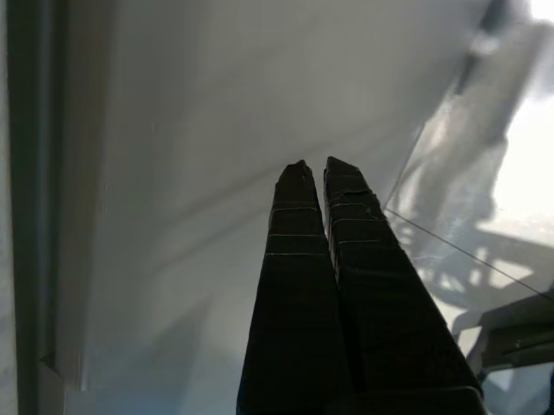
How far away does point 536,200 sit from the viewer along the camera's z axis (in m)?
0.78

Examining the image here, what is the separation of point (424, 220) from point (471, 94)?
255mm

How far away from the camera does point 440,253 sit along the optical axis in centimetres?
90.0

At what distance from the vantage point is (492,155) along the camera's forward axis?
2.589 ft

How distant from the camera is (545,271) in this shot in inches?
31.84

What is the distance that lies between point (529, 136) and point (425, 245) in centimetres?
27.9

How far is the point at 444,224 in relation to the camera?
0.88 m

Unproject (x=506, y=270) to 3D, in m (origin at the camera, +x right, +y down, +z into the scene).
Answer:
(0.423, 0.117, 0.844)

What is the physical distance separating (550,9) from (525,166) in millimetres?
247

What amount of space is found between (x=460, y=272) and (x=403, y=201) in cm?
17.8

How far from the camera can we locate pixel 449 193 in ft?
2.79

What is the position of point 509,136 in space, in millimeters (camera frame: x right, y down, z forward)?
(392, -122, 767)

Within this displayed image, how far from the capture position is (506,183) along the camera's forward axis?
0.79m

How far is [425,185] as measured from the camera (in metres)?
0.87
